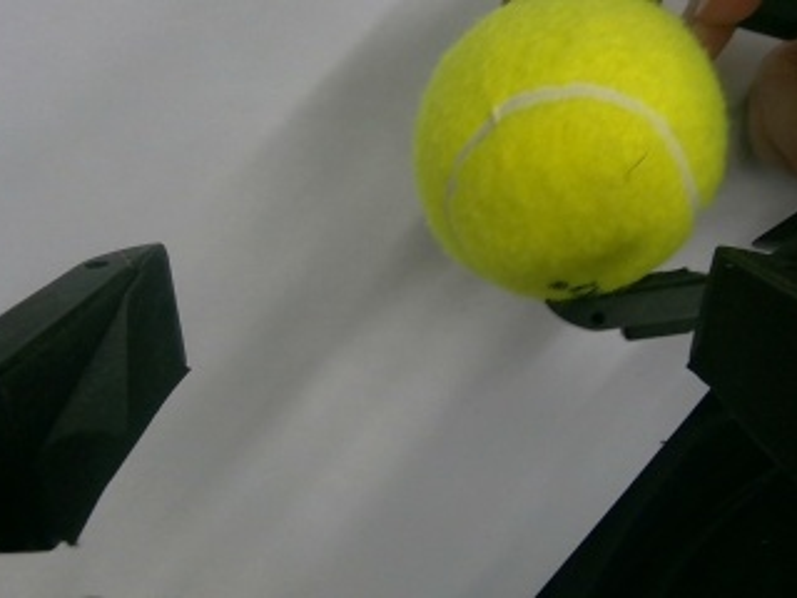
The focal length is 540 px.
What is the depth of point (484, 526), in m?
0.205
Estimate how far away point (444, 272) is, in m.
0.191
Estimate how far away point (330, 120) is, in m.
0.177
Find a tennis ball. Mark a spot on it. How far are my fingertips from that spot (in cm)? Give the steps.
Where the fingertips would meet: at (437, 275), depth ≈ 10.8 cm
Tennis ball: at (569, 135), depth ≈ 9.5 cm
Forward = object depth - fingertip depth = 9.5 - 10.8 = -1.3 cm
Right of the fingertips ≈ 2.3 cm
Down from the fingertips ≈ -2.4 cm
Straight-line distance = √(forward² + right² + down²) = √((-1.3)² + 2.3² + (-2.4)²) = 3.6 cm
